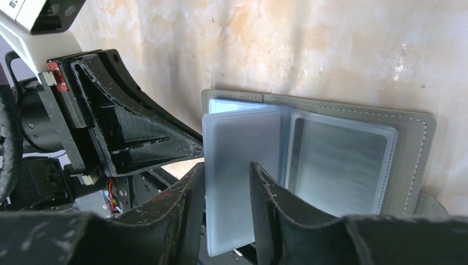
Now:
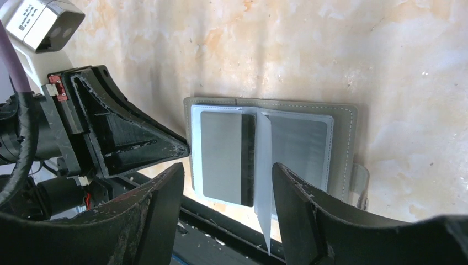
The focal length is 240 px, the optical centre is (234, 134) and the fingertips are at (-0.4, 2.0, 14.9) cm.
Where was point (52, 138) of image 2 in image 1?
[54, 132]
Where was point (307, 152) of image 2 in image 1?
[353, 171]
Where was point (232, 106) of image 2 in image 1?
[257, 103]
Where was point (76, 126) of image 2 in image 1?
[78, 120]
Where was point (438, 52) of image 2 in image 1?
out of view
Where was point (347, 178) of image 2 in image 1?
[408, 211]
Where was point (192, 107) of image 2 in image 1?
[210, 102]
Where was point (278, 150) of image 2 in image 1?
[313, 165]
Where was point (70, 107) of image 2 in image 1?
[71, 99]
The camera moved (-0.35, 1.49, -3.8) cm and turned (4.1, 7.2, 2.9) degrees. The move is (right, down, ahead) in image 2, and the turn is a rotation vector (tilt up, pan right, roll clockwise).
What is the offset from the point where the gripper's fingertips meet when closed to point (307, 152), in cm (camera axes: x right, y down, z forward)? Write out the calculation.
In image 1: (353, 171)
Lens distortion: small
With the camera's turn undone = (353, 171) rotated by (-4.1, -7.2, -2.9) degrees = (321, 181)
Disparity in y = 181 - 152 = 29 px
Pixels from centre = 181 - 134 = 47 px
Depth = (focal length · move down - pixels from centre · move ahead) / disparity = (240 · 1.49 - 47 · (-3.8)) / 29 = (357.6 - (-178.6)) / 29 = 536.2 / 29 = 18.5 cm
Right of the camera = (x - centre x) · depth / focal length = (307 - 234) · 18.5 / 240 = 5.6 cm
Down from the camera = (y - centre y) · depth / focal length = (152 - 134) · 18.5 / 240 = 1.4 cm
From the fingertips = (right, down, depth) - fingertips = (5.6, 1.4, 18.5) - (-0.4, 2.0, 14.9) = (6.0, -0.6, 3.6) cm
Would the fingertips close on that exact spot? no
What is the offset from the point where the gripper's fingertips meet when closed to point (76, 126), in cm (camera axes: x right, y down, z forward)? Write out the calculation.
In image 1: (78, 120)
Lens distortion: small
With the camera's turn undone = (78, 120) rotated by (-4.1, -7.2, -2.9) degrees = (31, 146)
Disparity in x = 31 - 76 = -45 px
Pixels from centre = 31 - 234 = -203 px
Depth = (focal length · move right - pixels from centre · move ahead) / disparity = (240 · (-0.35) - (-203) · (-3.8)) / (-45) = (-84 - 771.4) / (-45) = -855.4 / (-45) = 19.0 cm
Right of the camera ≈ -12.7 cm
Down from the camera ≈ -0.6 cm
From the fingertips = (right, down, depth) - fingertips = (-12.7, -0.6, 19.0) - (-0.4, 2.0, 14.9) = (-12.3, -2.6, 4.1) cm
Would the fingertips close on that exact spot? no
